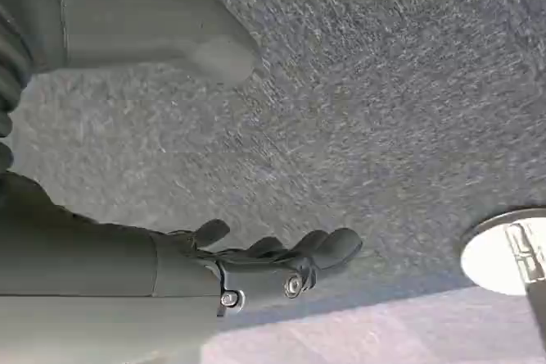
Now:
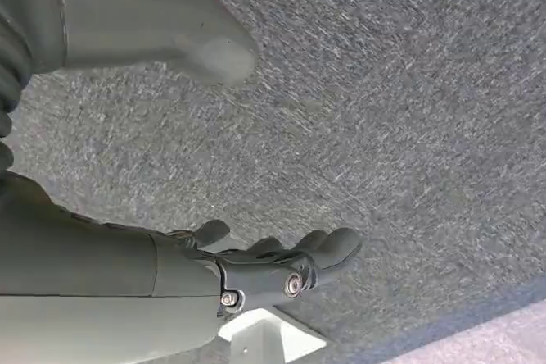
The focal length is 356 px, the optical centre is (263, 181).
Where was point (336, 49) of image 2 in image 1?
[317, 30]
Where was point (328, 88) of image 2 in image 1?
[301, 66]
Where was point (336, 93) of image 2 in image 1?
[306, 73]
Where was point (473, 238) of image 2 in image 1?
[394, 232]
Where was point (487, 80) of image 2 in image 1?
[443, 99]
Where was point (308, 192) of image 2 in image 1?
[258, 158]
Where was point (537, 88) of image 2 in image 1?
[482, 117]
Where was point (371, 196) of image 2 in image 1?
[315, 176]
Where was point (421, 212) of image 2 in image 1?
[356, 201]
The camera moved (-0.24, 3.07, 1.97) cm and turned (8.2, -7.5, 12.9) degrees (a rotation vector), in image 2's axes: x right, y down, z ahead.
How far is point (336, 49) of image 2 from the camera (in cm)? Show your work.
Same point in image 1: (317, 30)
Lens distortion: small
Corrected for the turn = (317, 30) rotated by (-8.2, 7.5, -12.9) degrees = (333, 71)
Shift in y = 71 - 49 = 22 px
Pixels from centre = 71 - 181 = -110 px
Depth = (focal length × move down - pixels from centre × move ahead) / shift = (356 × 3.07 - (-110) × 1.97) / 22 = (1092.92 - (-216.7)) / 22 = 1309.62 / 22 = 59.5 cm
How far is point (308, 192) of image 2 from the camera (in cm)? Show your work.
Same point in image 1: (258, 158)
Lens distortion: small
Corrected for the turn = (258, 158) rotated by (-8.2, 7.5, -12.9) degrees = (305, 205)
Shift in y = 205 - 192 = 13 px
Pixels from centre = 205 - 181 = 24 px
Depth = (focal length × move down - pixels from centre × move ahead) / shift = (356 × 3.07 - 24 × 1.97) / 13 = (1092.92 - 47.28) / 13 = 1045.64 / 13 = 80.4 cm
